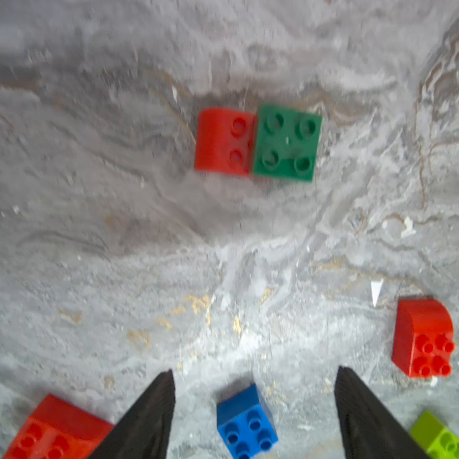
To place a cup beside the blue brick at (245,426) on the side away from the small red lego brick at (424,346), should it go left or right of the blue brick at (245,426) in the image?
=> Left.
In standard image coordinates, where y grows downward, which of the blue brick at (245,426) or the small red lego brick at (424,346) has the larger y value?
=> The blue brick.
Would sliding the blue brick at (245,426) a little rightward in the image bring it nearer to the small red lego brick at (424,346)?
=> Yes.
